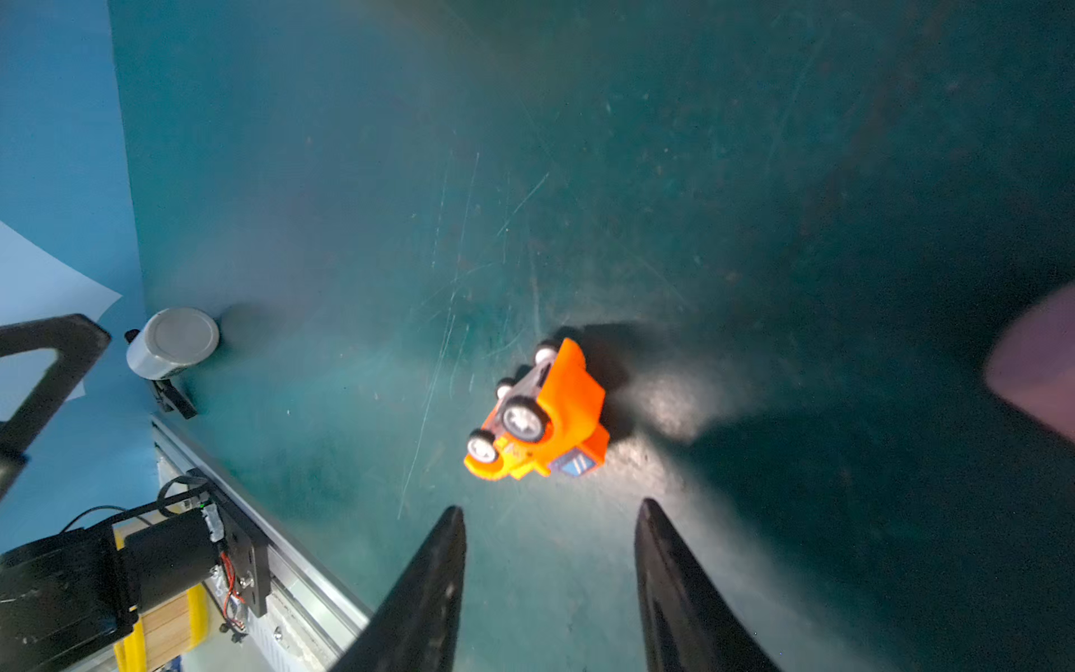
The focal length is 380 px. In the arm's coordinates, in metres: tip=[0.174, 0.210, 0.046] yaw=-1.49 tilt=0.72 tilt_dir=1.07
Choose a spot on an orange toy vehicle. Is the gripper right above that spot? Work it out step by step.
Orange toy vehicle: pixel (543, 432)
Going straight down, the gripper lands at: (582, 481)
Error right in the image ≈ -0.001 m
Error up in the image ≈ 0.020 m
Image right, in the arm's axes = (cos(yaw), sin(yaw)) = (cos(-1.49), sin(-1.49)) = (0.081, -0.997)
Image up, in the arm's axes = (-sin(yaw), cos(yaw)) = (0.997, 0.081)
Move = error right × image right + error up × image up = -0.001 × (0.081, -0.997) + 0.020 × (0.997, 0.081) = (0.020, 0.003) m
Target = tip + move = (0.174, 0.210) + (0.020, 0.003) = (0.194, 0.213) m
Length of the move = √(0.020² + 0.003²) = 0.02022 m
Lined up (within 0.02 m)? 0.02022 ≥ 0.02, so no
